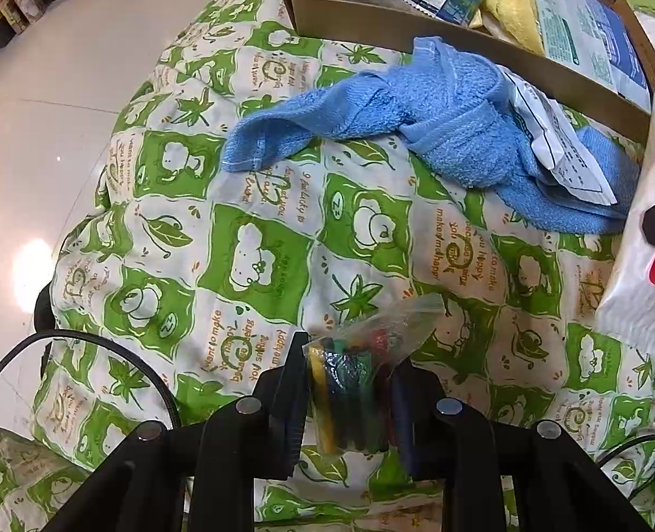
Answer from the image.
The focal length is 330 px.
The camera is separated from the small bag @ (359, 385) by 10cm.
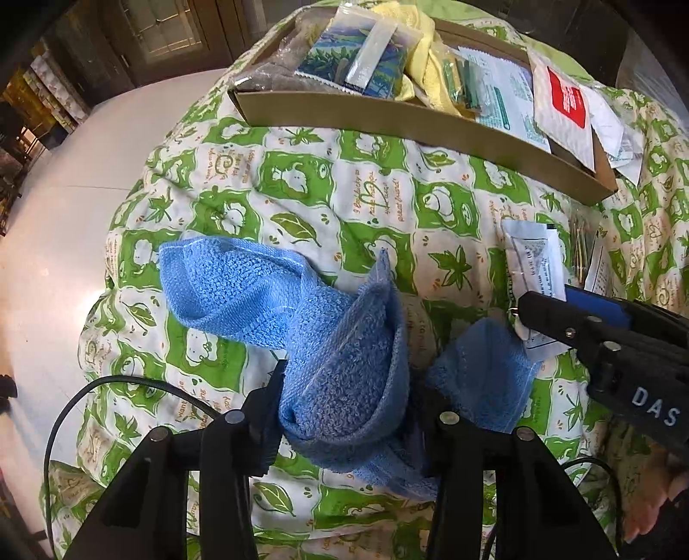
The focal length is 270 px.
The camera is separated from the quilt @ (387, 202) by 15cm.
